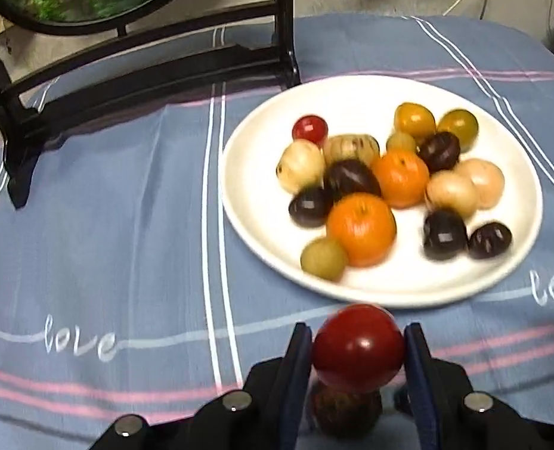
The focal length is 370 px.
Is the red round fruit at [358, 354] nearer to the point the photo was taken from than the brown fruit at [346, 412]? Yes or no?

Yes.

